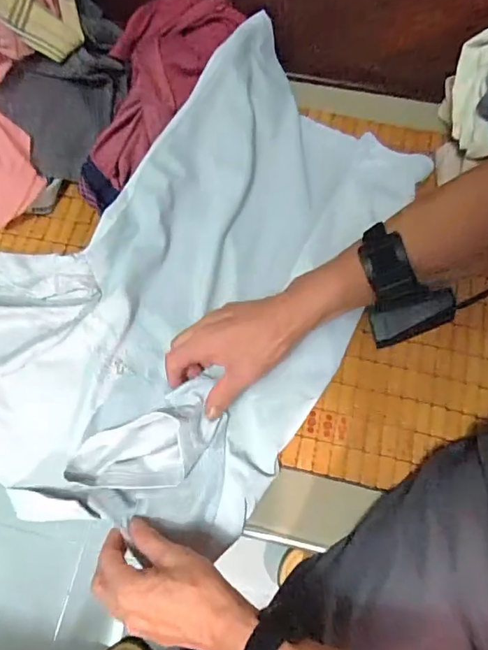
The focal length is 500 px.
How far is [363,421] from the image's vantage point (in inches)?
20.39

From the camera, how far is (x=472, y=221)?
393mm

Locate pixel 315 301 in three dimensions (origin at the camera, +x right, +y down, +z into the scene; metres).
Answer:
(0.063, -0.020, 0.439)

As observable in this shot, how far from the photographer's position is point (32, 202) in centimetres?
59.6

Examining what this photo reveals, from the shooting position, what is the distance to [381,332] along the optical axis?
16.40 inches

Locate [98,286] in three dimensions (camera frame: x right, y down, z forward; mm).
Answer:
(-164, -43, 560)

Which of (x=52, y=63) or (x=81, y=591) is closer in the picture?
(x=52, y=63)

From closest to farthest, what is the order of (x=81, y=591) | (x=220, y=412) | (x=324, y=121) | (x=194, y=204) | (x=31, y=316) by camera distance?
(x=220, y=412) → (x=31, y=316) → (x=194, y=204) → (x=324, y=121) → (x=81, y=591)

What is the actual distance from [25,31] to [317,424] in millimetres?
519

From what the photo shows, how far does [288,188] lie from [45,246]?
0.30 meters

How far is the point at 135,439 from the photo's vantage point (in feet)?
1.61

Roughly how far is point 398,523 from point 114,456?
27.5 cm

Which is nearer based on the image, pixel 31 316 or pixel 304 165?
pixel 31 316

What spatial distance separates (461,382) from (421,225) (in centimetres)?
21.7

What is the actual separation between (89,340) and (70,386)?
0.06 m

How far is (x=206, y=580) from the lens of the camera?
0.38 metres

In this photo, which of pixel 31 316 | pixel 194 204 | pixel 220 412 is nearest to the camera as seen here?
pixel 220 412

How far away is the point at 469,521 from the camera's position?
0.40 meters

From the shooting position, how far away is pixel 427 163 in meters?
0.63

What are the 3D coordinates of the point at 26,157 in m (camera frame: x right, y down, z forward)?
(-0.249, -0.190, 0.577)

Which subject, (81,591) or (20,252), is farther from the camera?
(81,591)

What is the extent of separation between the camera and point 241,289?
60.0 centimetres

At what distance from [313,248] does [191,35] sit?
0.29m
